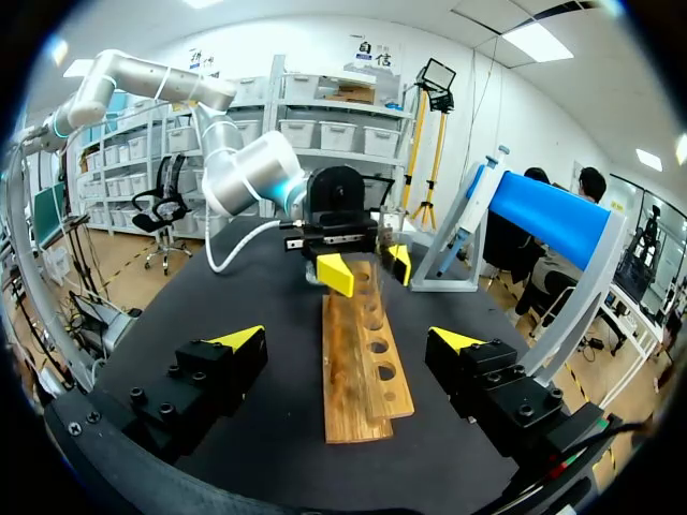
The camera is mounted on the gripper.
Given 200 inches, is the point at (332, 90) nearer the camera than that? Yes
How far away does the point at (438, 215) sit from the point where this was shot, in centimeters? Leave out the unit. 243.4
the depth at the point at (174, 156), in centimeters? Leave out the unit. 142.5
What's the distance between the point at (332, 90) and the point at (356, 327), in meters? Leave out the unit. 2.216
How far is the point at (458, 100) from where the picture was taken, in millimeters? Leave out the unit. 1863
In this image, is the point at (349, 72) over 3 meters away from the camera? No
